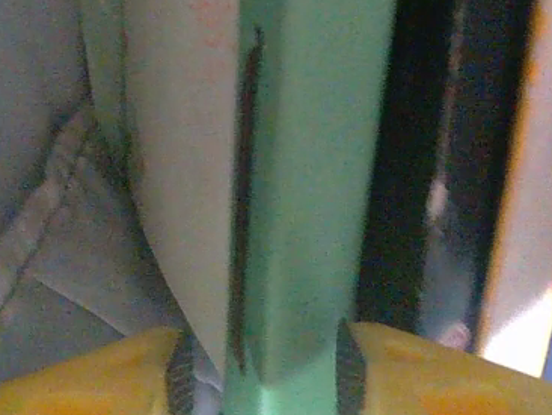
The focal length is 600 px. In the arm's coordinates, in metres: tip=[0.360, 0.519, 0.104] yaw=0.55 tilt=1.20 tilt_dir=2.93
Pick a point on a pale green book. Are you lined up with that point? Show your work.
Pale green book: pixel (297, 160)
Going straight down, the gripper lands at: (282, 354)
Offset right in the image ≈ 0.015 m
Offset up in the image ≈ 0.028 m
Image right, in the arm's axes = (cos(yaw), sin(yaw)) = (cos(0.55), sin(0.55)) = (0.853, 0.523)
Image up, in the arm's axes = (-sin(yaw), cos(yaw)) = (-0.523, 0.853)
Move = offset right · image right + offset up · image up = 0.015 · (0.853, 0.523) + 0.028 · (-0.523, 0.853) = (-0.002, 0.032) m
Goal = tip + move = (0.360, 0.519) + (-0.002, 0.032) = (0.358, 0.551) m
Distance to move = √((-0.002)² + 0.032²) = 0.032 m
Lined up (within 0.02 m)? 0.032 ≥ 0.02, so no
